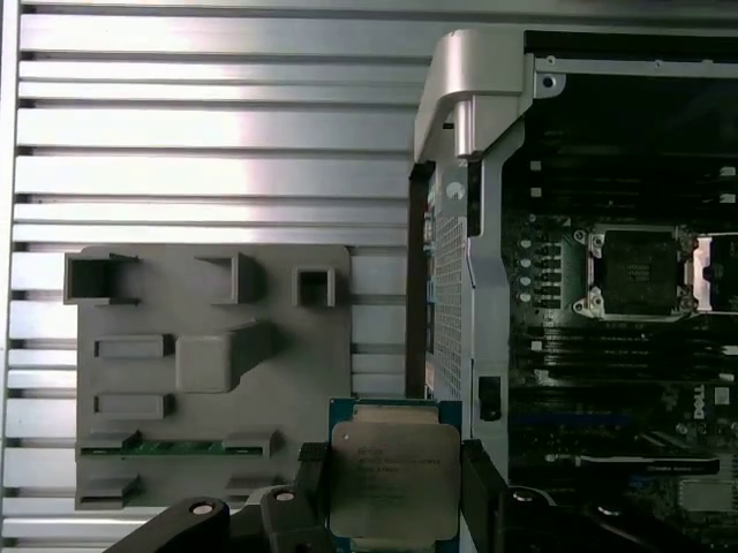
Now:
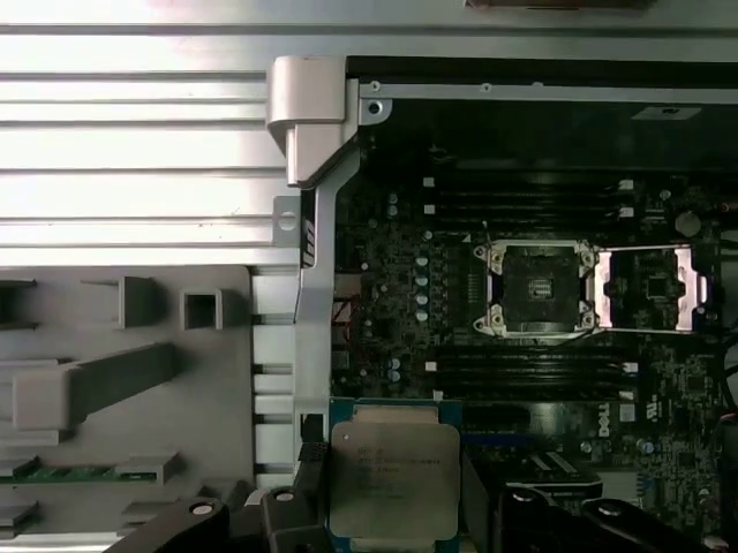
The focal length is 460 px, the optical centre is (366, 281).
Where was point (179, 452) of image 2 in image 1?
[278, 429]
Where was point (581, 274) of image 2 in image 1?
[679, 259]
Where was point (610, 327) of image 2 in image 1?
[710, 311]
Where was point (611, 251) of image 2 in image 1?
[712, 236]
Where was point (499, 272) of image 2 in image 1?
[599, 256]
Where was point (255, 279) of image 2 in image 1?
[354, 259]
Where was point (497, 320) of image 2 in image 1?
[597, 303]
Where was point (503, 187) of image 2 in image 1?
[603, 172]
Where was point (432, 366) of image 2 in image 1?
[538, 346]
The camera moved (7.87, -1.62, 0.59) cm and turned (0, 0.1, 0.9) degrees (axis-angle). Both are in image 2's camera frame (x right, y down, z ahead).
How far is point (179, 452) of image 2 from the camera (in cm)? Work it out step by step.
Same point in image 1: (278, 429)
Lens distortion: small
With the camera's turn undone = (278, 429) rotated by (0, -0.1, -0.9) degrees = (280, 430)
Disparity in x = 280 - 179 = 101 px
Pixels from centre = 280 - 366 = -86 px
Depth = (focal length * move right - pixels from centre * move ahead) / disparity = (460 * 7.87 - (-86) * 0.59) / 101 = (3620.2 - (-50.74)) / 101 = 3670.94 / 101 = 36.3 cm
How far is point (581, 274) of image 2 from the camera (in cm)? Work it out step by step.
Same point in image 1: (679, 259)
Lens distortion: small
With the camera's turn undone = (679, 259) rotated by (0, -0.1, -0.9) degrees = (677, 254)
Disparity in x = 677 - 581 = 96 px
Pixels from centre = 677 - 366 = 311 px
Depth = (focal length * move right - pixels from centre * move ahead) / disparity = (460 * 7.87 - 311 * 0.59) / 96 = (3620.2 - 183.49) / 96 = 3436.71 / 96 = 35.8 cm
